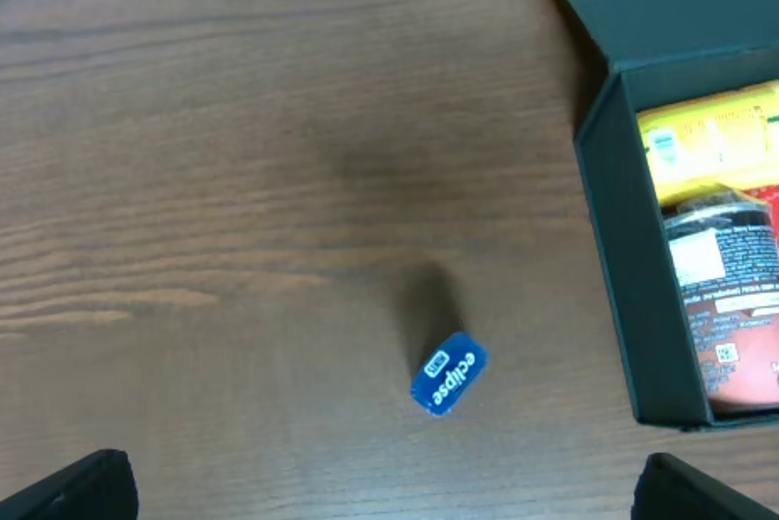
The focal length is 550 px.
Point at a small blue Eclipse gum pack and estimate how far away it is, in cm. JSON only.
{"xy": [451, 371], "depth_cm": 25.4}
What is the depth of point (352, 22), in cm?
38.8
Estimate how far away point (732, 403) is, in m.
0.253
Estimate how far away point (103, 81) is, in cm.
39.7
